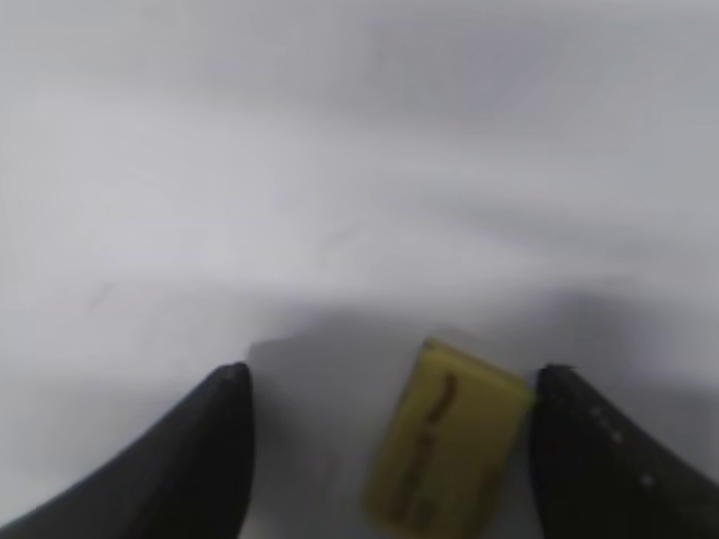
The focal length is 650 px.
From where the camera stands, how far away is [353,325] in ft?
0.405

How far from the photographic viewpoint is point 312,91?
0.121m

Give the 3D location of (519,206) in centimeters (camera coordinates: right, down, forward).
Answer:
(3.0, -1.2, 11.9)

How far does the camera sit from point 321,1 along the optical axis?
0.120 m

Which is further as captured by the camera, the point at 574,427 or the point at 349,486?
the point at 349,486

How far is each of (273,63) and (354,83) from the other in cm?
1.6

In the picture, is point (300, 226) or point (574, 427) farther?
point (300, 226)

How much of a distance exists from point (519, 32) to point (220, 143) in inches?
2.32

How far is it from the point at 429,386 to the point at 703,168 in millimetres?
63

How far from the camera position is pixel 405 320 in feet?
0.402

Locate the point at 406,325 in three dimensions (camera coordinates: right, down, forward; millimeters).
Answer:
(9, 10, 123)

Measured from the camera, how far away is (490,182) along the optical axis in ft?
0.392

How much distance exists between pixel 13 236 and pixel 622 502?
4.50 inches

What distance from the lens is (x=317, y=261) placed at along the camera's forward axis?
12.3cm

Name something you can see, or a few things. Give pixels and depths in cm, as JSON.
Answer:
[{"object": "small yellow eraser", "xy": [450, 463], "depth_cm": 11.5}]

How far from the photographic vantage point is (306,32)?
121 mm

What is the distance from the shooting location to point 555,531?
107mm
